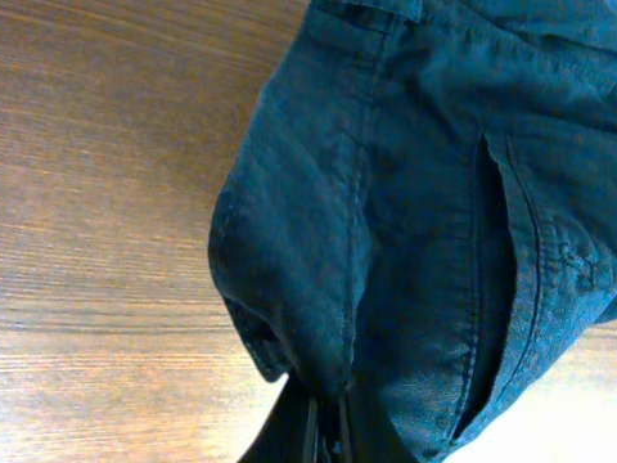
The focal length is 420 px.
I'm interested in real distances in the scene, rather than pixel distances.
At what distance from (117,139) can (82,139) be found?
17 mm

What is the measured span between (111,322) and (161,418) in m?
0.073

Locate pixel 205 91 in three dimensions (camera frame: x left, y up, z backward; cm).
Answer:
(5.8, 7.9, -24.1)

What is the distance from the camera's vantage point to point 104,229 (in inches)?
9.42

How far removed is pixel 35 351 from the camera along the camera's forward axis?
0.241 metres

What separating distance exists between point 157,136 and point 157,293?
9.2 cm

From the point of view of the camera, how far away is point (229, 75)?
0.243 m

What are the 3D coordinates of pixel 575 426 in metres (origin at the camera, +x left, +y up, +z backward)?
(-0.272, -0.199, -0.405)

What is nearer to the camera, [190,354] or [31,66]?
[31,66]

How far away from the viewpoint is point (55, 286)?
0.779 ft

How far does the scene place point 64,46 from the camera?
0.218 metres

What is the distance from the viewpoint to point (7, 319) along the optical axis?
23.3 cm

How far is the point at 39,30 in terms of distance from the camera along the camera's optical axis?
0.213m

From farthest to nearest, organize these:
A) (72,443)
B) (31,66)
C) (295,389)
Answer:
(72,443) > (31,66) > (295,389)

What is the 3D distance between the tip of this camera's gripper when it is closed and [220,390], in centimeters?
20.7

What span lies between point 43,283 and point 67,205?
45mm

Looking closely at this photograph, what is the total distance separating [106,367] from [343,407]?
0.228 metres

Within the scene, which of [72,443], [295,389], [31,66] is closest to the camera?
[295,389]

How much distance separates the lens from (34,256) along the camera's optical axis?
23.1 centimetres

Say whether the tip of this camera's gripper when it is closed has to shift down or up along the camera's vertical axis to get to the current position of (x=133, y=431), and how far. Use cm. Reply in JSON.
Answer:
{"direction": "down", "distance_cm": 9.1}

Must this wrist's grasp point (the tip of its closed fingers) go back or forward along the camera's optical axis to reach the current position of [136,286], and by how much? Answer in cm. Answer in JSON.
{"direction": "forward", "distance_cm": 15.5}

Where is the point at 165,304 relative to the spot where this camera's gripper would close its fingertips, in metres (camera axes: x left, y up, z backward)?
(0.091, -0.010, -0.162)

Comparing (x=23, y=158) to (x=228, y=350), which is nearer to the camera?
(x=23, y=158)

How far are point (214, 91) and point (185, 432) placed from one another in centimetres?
21.7

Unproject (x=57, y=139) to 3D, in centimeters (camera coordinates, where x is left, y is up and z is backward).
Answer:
(13.0, 4.8, -22.4)

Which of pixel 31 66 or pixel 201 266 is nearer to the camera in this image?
pixel 31 66

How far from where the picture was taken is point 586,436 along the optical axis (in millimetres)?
414
